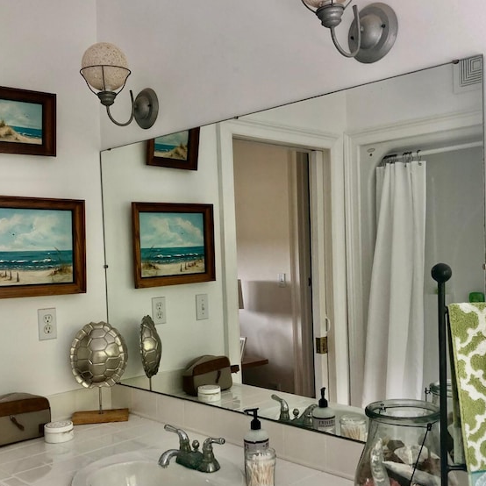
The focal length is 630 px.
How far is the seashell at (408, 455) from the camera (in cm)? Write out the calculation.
Edge pixels: (393, 453), (428, 453)
Actual size ≈ 6.9 cm
Size in pixels = 428 − 393 = 35 px
Depth = focal length × actual size ÷ size in pixels = 630 × 6.9 ÷ 35 = 124.2 cm
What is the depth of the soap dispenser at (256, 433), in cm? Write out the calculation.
Edge pixels: (254, 407), (256, 451)
Actual size ≈ 10.5 cm
Size in pixels = √((256 − 254)² + (451 − 407)²) = 44 px
Depth = focal length × actual size ÷ size in pixels = 630 × 10.5 ÷ 44 = 150.3 cm
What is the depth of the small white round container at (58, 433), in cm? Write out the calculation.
Edge pixels: (44, 431), (73, 431)
Actual size ≈ 9.3 cm
Size in pixels = 73 − 44 = 29 px
Depth = focal length × actual size ÷ size in pixels = 630 × 9.3 ÷ 29 = 202.0 cm
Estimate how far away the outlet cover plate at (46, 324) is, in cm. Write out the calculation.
Edge pixels: (46, 308), (47, 340)
Actual size ≈ 11.2 cm
Size in pixels = √((47 − 46)² + (340 − 308)²) = 32 px
Depth = focal length × actual size ÷ size in pixels = 630 × 11.2 ÷ 32 = 220.5 cm
